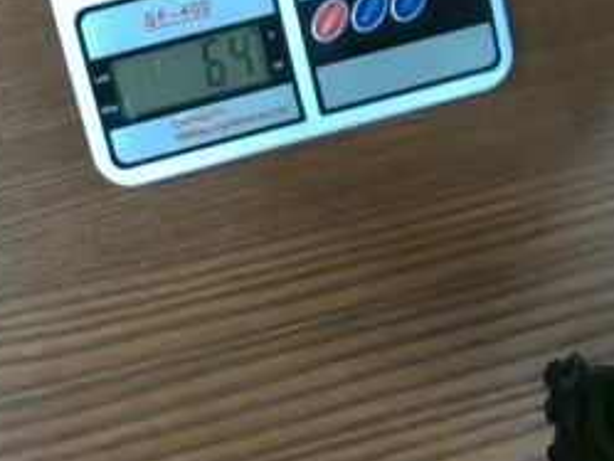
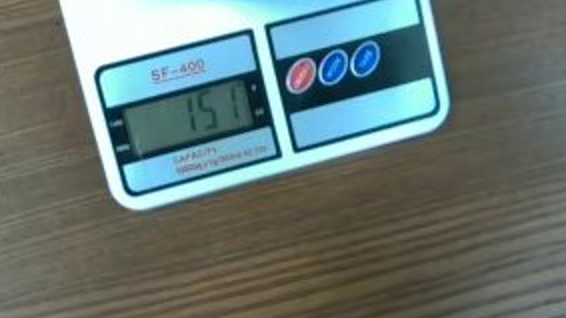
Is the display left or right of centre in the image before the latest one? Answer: left
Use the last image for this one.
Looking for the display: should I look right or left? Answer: left
